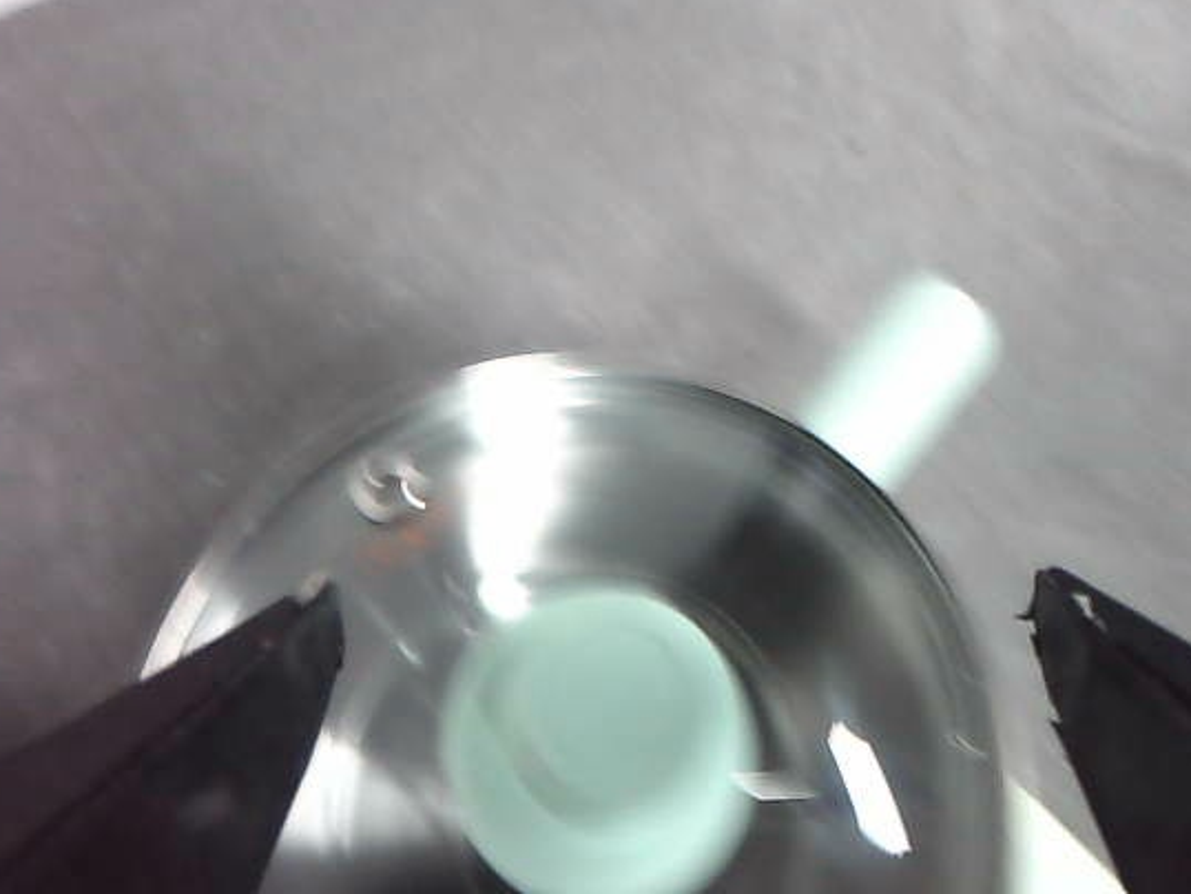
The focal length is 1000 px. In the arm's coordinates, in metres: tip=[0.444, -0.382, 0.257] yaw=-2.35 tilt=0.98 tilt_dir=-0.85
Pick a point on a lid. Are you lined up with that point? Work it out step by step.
Lid: pixel (609, 653)
Going straight down, the gripper lands at: (671, 711)
Gap right in the picture ≈ -0.010 m
Gap up in the picture ≈ 0.009 m
Picture right, in the arm's axes = (cos(yaw), sin(yaw)) = (cos(-2.35), sin(-2.35)) = (-0.703, -0.711)
Picture up, in the arm's axes = (-sin(yaw), cos(yaw)) = (0.711, -0.703)
Move = gap right * picture right + gap up * picture up = -0.010 * (-0.703, -0.711) + 0.009 * (0.711, -0.703) = (0.013, 0.001) m
Target = tip + move = (0.444, -0.382) + (0.013, 0.001) = (0.457, -0.381) m
Length of the move = sqrt(0.013^2 + 0.001^2) = 0.013 m
Lined up (within 0.02 m)? 0.013 < 0.02, so yes
